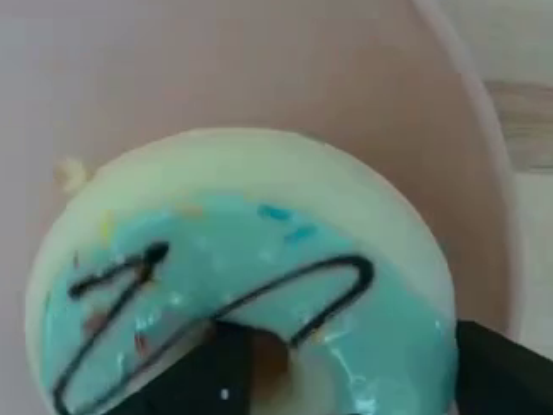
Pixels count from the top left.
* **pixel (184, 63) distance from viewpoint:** 108 millimetres.
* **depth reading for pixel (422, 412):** 93 millimetres.
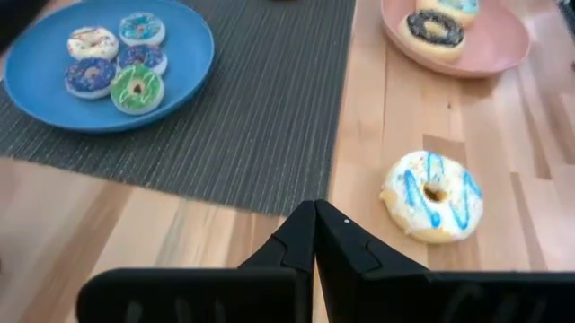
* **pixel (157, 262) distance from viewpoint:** 220 millimetres.
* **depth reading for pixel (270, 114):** 298 millimetres.
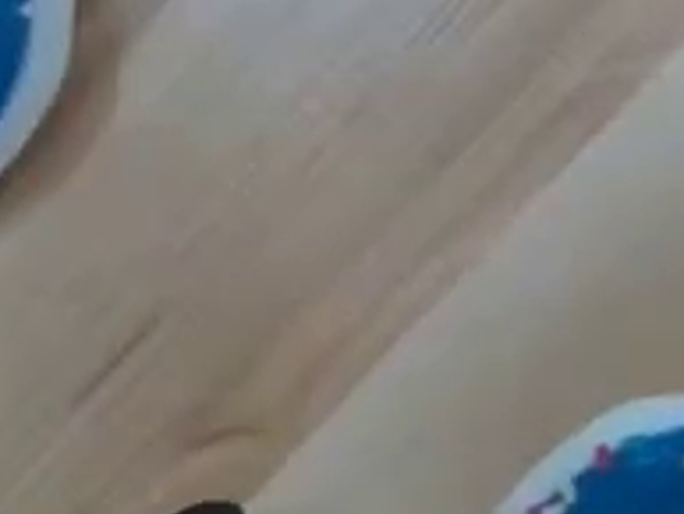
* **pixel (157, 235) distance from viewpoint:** 130 millimetres.
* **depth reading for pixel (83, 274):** 132 millimetres.
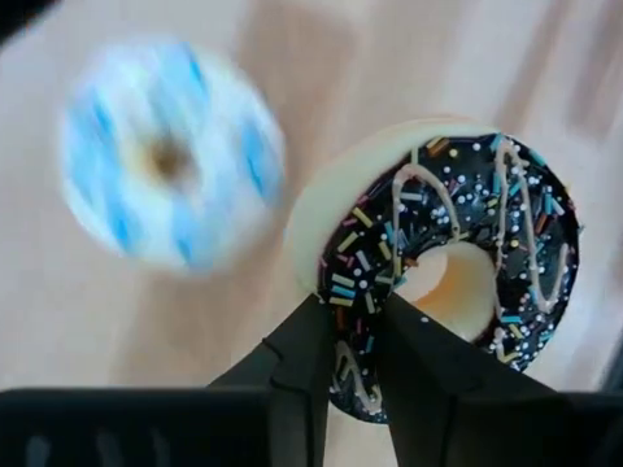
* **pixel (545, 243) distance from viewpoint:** 105 millimetres.
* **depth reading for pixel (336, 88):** 178 millimetres.
